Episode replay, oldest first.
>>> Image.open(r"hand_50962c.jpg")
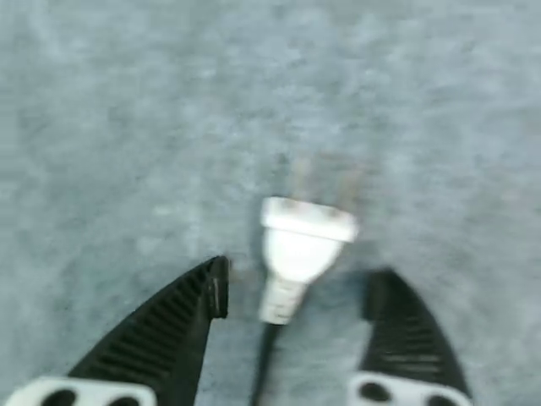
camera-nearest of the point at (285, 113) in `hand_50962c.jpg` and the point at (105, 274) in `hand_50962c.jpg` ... The point at (285, 113) in `hand_50962c.jpg`.
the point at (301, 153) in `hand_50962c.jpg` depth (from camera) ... 0.12 m.
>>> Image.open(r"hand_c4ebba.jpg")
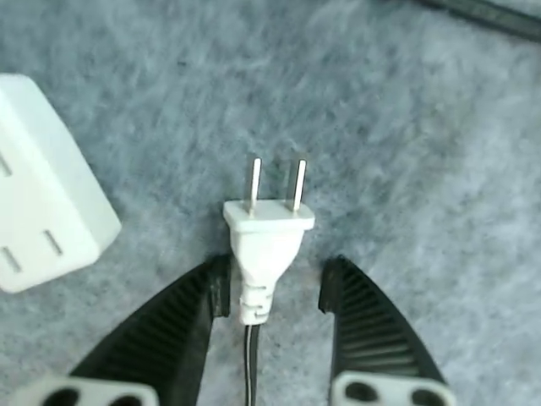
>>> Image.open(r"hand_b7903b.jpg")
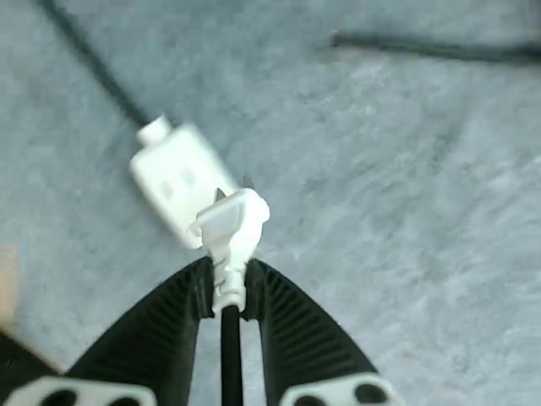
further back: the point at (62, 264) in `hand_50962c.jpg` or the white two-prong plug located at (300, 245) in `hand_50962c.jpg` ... The point at (62, 264) in `hand_50962c.jpg`.
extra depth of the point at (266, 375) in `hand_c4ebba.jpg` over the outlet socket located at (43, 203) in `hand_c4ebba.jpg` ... 0.05 m.
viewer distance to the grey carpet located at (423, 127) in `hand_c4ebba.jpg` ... 0.13 m.
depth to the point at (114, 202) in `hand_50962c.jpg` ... 0.14 m.
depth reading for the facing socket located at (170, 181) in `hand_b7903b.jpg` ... 0.17 m.
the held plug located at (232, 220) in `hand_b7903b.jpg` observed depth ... 0.12 m.
